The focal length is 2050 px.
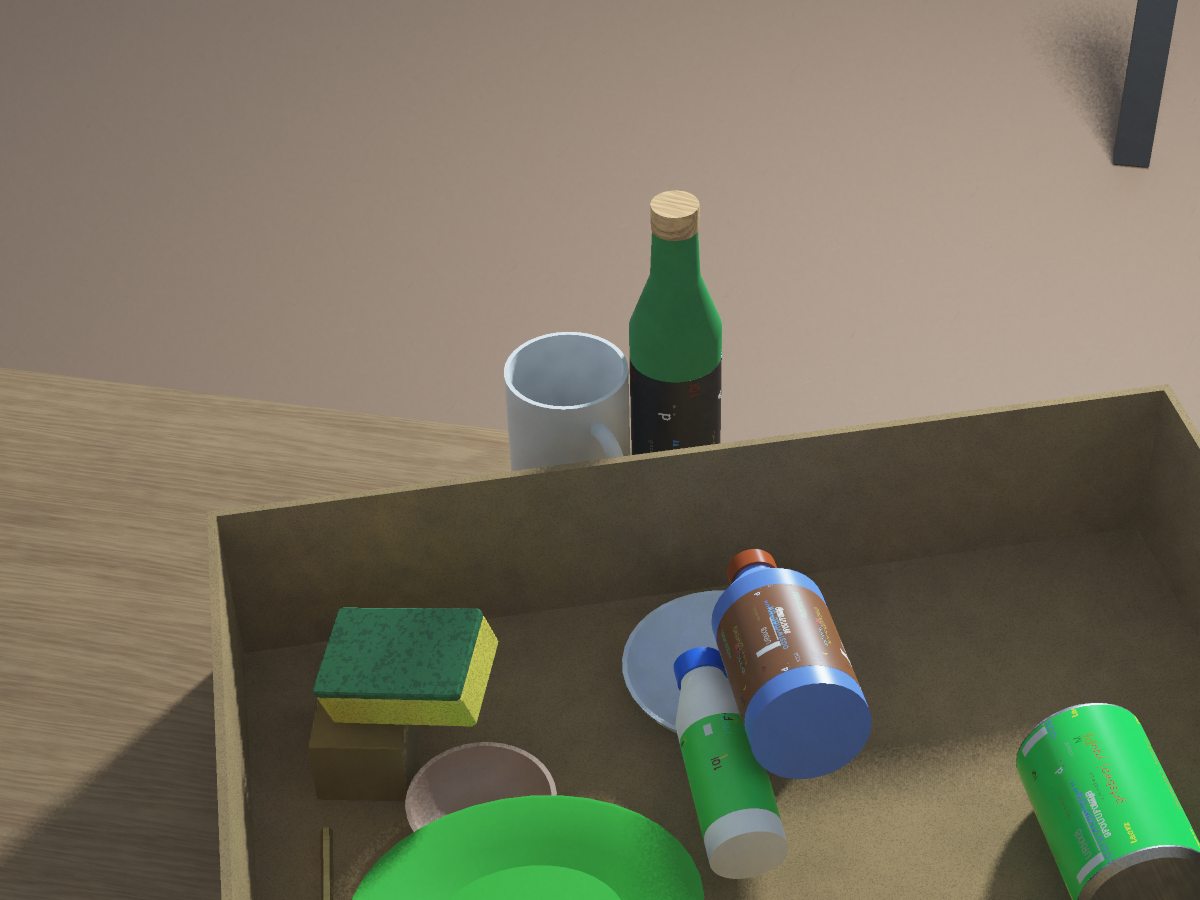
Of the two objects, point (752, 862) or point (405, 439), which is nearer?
point (752, 862)

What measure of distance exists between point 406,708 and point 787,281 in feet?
6.28

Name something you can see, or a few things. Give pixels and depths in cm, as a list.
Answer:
- bottle (725, 772): 112.4 cm

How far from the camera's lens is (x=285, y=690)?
4.160 feet

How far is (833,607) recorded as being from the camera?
1310mm

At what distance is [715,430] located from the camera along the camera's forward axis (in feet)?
4.44

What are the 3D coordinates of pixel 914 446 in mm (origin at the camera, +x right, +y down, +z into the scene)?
(196, -2, 1277)

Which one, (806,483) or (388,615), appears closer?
(388,615)

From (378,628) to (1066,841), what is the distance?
399 mm

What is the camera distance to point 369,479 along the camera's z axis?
55.93 inches

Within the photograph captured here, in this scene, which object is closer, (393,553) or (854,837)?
(854,837)

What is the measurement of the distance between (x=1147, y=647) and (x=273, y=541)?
54.3cm

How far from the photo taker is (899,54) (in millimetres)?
3469

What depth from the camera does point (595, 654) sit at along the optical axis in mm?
1284

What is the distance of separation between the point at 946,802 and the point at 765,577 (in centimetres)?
16.9

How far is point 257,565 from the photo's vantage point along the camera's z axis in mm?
1248

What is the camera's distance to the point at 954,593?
1.32 meters

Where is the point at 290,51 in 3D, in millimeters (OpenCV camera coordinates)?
(-534, -687, 3534)
